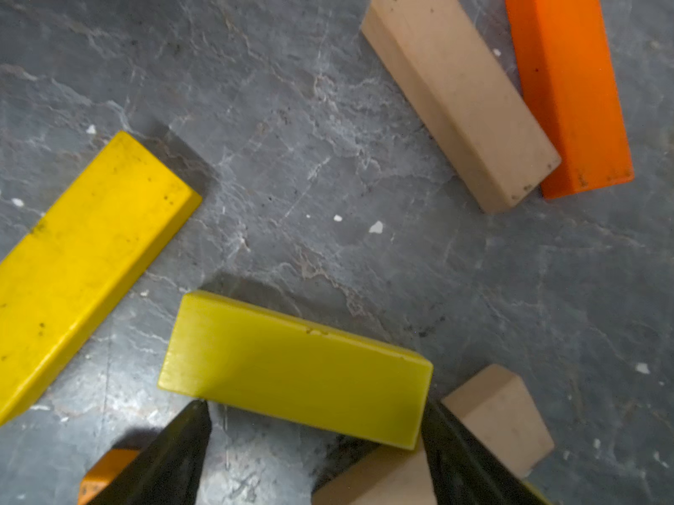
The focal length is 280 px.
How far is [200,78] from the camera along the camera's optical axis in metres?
0.104

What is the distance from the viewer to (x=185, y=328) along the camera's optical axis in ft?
0.283

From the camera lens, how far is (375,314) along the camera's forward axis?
0.373 feet

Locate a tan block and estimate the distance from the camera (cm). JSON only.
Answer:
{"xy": [500, 406], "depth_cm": 10.7}

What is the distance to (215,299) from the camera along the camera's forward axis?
90mm

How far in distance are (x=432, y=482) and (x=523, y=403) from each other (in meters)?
0.045

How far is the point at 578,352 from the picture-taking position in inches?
5.13

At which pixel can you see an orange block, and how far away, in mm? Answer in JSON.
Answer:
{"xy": [570, 96], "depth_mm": 115}

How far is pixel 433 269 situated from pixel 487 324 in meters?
0.032

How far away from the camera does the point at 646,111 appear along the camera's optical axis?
0.140m

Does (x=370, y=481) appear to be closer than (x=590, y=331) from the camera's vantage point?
Yes

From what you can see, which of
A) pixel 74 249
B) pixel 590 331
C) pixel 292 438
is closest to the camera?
pixel 74 249

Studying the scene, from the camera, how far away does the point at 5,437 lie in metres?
0.089

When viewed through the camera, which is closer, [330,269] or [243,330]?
[243,330]

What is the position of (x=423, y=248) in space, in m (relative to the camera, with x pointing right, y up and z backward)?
(0.035, 0.001, -0.118)

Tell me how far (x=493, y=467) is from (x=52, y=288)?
12.7 cm

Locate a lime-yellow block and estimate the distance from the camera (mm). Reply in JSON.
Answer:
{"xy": [295, 371], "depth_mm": 92}

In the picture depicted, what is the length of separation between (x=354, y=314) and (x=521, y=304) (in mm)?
73

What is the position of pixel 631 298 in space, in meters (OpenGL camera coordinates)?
(0.132, -0.019, -0.136)

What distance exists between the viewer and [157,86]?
10.1cm
